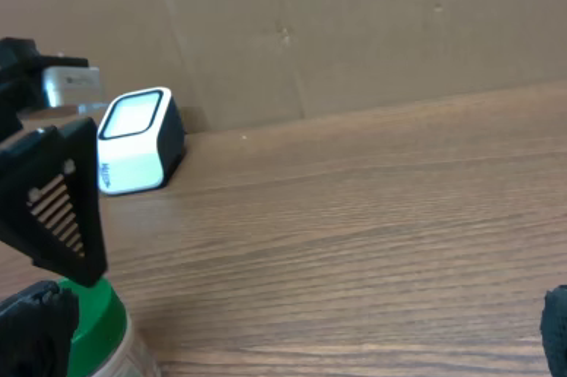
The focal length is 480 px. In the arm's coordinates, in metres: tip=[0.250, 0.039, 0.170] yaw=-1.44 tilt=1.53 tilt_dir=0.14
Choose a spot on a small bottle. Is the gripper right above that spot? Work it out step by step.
Small bottle: at (114, 371)
Going straight down, the gripper lands: below the image
Error right in the image ~ -0.144 m
Error up in the image ~ 0.101 m
Image right, in the arm's axes = (cos(yaw), sin(yaw)) = (cos(-1.44), sin(-1.44)) = (0.130, -0.991)
Image up, in the arm's axes = (-sin(yaw), cos(yaw)) = (0.991, 0.130)
Move = error right * image right + error up * image up = -0.144 * (0.130, -0.991) + 0.101 * (0.991, 0.130) = (0.081, 0.156) m
Goal = tip + move = (0.250, 0.039) + (0.081, 0.156) = (0.331, 0.195) m
Distance to move = sqrt(0.081**2 + 0.156**2) = 0.176 m
Lined up (within 0.02 m)? 0.176 >= 0.02, so no
